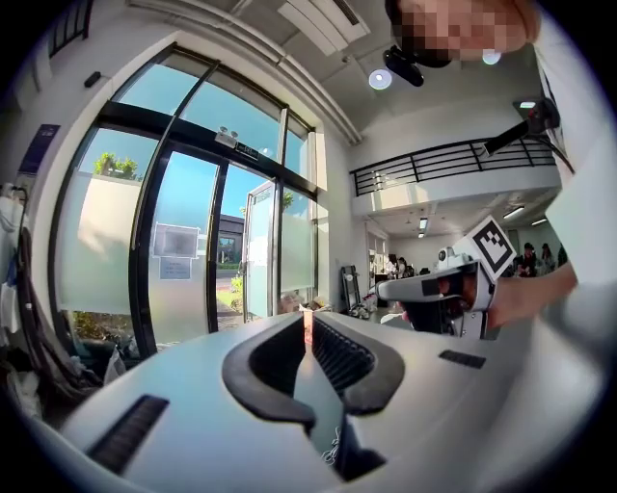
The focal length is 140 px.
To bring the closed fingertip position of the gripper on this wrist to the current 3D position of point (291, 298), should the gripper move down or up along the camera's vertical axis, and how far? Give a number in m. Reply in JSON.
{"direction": "down", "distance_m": 0.777}

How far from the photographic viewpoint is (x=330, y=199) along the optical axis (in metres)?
2.620

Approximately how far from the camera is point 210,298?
1267 mm

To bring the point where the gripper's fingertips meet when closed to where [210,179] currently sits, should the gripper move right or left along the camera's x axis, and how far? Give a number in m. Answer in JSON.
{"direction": "left", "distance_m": 1.064}

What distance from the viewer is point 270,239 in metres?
1.927

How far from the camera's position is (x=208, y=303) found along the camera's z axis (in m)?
1.246

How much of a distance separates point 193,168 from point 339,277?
2.768 meters

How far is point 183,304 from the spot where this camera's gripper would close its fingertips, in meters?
1.629

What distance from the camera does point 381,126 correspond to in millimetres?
2914

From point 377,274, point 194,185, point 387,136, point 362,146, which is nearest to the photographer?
point 194,185

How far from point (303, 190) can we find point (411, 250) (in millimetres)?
5971

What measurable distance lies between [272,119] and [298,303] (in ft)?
10.684

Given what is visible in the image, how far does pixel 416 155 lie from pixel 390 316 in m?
3.493

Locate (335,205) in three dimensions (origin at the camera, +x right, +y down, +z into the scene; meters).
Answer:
(0.523, -0.792, 2.736)

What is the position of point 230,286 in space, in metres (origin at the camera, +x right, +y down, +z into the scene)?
(-1.329, 0.695, 2.300)

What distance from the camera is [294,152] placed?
8.480 feet

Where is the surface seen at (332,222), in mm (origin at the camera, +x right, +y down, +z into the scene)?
(442, -431, 2626)

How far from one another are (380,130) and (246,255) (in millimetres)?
4308

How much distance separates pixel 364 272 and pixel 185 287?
3766 millimetres

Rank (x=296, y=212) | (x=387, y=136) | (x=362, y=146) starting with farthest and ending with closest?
(x=362, y=146) → (x=387, y=136) → (x=296, y=212)

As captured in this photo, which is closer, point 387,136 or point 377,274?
point 387,136

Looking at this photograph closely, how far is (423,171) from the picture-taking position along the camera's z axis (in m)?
2.381

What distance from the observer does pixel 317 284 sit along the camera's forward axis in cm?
259.3

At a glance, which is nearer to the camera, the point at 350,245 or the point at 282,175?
the point at 282,175

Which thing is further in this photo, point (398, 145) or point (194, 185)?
point (398, 145)

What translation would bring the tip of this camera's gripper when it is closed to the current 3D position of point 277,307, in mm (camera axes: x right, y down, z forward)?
(-423, 777, 1750)

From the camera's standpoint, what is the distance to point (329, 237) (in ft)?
8.296
